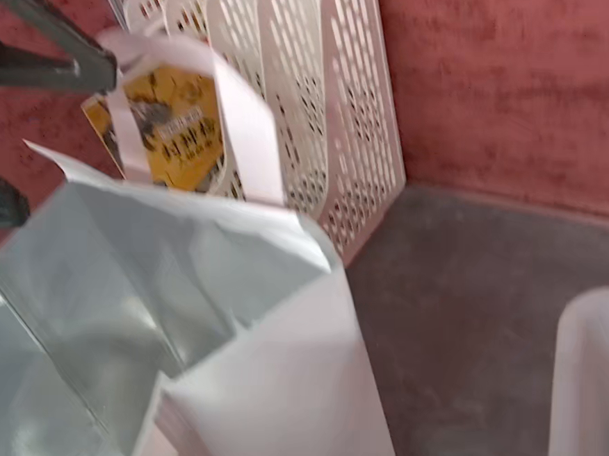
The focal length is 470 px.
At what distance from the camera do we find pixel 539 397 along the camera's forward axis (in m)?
0.387

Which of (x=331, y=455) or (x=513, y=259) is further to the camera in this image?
(x=513, y=259)

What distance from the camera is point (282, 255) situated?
0.219m

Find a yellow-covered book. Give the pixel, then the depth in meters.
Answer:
[176, 119], 0.543 meters

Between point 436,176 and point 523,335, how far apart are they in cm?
25.4

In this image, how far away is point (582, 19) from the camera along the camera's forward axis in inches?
16.30

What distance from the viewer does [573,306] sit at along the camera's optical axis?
321 millimetres

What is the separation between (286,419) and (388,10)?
0.444 m

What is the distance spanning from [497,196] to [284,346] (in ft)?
1.567

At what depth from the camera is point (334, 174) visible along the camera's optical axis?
48.9 centimetres

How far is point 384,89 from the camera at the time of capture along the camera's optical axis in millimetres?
525

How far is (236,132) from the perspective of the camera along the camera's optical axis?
0.219 m

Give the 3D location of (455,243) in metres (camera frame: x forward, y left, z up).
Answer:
(0.529, -0.170, -0.016)

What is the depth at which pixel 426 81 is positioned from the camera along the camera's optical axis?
54.5 cm

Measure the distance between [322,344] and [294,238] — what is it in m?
0.046

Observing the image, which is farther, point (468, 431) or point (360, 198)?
point (360, 198)

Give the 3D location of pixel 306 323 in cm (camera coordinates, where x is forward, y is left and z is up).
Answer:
(19.6, -0.1, -3.7)

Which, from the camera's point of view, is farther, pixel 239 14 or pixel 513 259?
pixel 239 14
